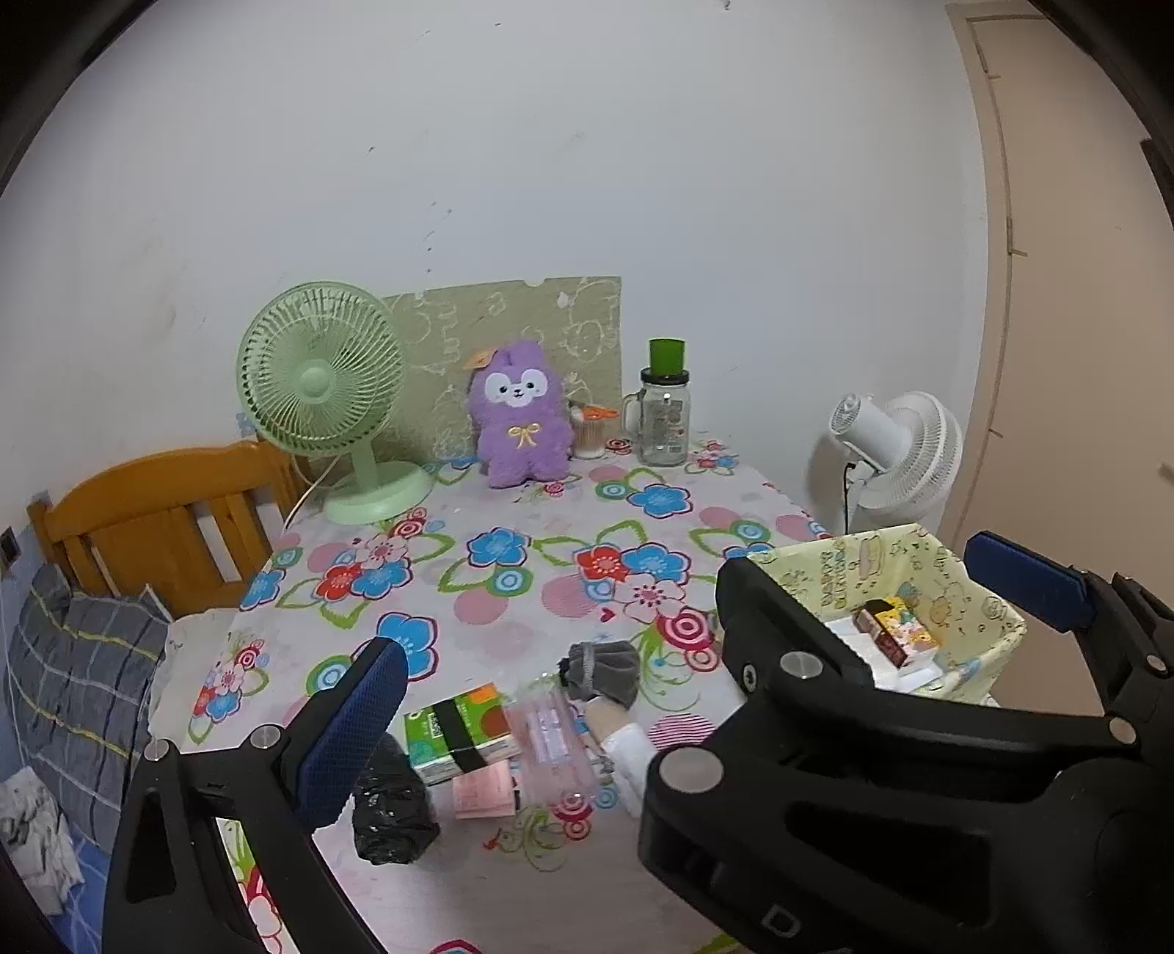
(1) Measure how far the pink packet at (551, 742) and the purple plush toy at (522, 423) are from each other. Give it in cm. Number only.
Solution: 44.0
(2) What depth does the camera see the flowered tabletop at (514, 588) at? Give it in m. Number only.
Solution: 0.437
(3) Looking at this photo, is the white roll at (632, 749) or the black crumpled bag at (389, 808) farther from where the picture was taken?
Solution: white roll
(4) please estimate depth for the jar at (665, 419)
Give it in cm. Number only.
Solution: 63.7
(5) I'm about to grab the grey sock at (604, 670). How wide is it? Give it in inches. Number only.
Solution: 2.2
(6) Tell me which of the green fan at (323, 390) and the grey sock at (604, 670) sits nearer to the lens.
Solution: grey sock
